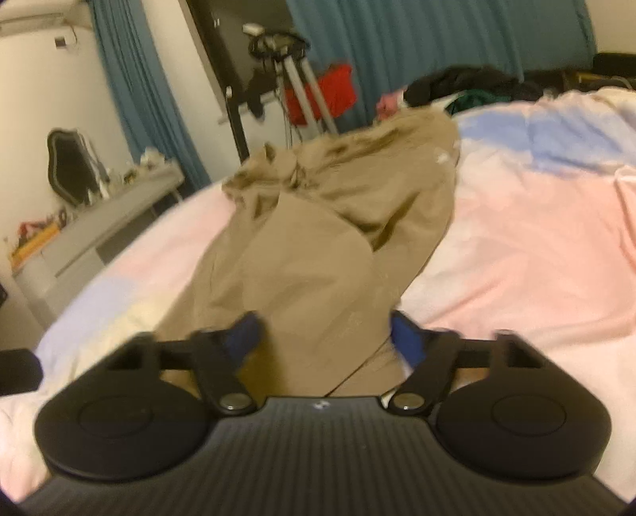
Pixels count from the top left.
- Is distance camera to pixel <254, 104> smaller than 3 m? Return JSON.
- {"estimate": true}
- Range to pixel <184, 122>? (in meters) Return JSON.
- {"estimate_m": 1.68}
- Can you tell how far pixel <150, 34> is from the camera? (in meters) Return JSON.
- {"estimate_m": 1.34}
- what is distance of pixel <220, 172> to the camera
(in meters) Return JSON.
- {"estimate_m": 1.82}
- the depth at pixel <181, 62>? (in meters) Return JSON.
- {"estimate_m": 1.48}
- How far does pixel <224, 149> lie from the point of view of this shot? (in meters) Return JSON.
- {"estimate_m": 1.74}
- distance from camera to pixel <183, 166>? (in meters) Return JSON.
- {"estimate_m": 1.74}
- Distance of pixel <184, 122> relative to pixel <150, 34>? (in meters) Return JSON.
- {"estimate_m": 0.74}
